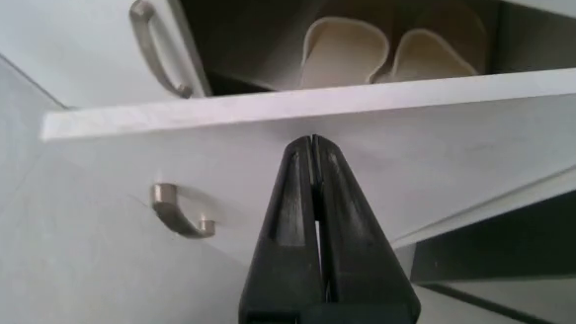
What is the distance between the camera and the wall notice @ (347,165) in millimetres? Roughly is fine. No wall notice in this image
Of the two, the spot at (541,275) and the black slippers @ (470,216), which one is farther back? Not visible
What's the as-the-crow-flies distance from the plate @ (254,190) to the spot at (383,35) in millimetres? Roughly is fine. Not found
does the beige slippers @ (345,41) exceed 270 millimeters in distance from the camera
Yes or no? Yes
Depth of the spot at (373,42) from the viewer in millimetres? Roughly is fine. Approx. 344 millimeters
